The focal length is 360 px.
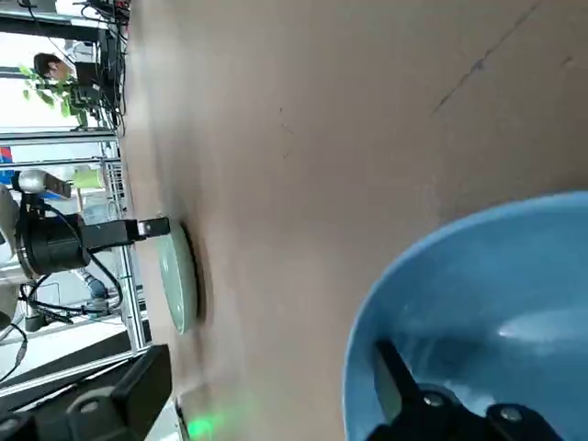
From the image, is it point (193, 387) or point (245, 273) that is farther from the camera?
point (193, 387)

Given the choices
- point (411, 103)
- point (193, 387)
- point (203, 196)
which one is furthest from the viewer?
point (193, 387)

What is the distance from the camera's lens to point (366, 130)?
157 millimetres

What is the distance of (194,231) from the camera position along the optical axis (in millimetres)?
492

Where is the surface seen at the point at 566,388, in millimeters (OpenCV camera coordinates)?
(78, 48, 101)

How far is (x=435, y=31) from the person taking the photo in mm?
119

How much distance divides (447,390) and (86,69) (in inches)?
57.41

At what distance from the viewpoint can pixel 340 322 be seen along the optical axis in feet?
0.648

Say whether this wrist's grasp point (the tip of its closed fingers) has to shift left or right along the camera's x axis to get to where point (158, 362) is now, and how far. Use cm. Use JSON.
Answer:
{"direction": "left", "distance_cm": 4.1}

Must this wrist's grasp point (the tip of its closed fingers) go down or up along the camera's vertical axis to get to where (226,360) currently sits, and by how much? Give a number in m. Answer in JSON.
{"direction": "down", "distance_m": 0.117}

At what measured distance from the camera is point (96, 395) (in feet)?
0.338

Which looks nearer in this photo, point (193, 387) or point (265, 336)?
point (265, 336)

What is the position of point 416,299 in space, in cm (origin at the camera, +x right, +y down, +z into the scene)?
(4.3, 2.8, 12.7)

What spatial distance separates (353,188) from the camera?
0.170 m

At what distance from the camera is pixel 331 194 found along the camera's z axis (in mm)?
188

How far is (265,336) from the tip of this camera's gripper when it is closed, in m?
0.157

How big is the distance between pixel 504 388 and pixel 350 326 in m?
0.082

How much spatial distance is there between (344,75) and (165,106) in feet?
1.480

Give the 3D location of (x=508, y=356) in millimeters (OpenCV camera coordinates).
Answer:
(69, 44, 115)

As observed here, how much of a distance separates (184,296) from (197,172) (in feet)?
0.608

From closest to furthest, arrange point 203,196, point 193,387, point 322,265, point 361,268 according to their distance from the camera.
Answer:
point 361,268 → point 322,265 → point 203,196 → point 193,387

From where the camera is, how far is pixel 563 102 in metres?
0.090

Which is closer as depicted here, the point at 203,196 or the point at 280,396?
the point at 280,396

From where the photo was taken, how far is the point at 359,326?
132 millimetres

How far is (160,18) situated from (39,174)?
26.8 cm

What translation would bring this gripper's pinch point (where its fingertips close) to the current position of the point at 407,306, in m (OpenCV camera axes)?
(0.049, -0.024, -0.026)
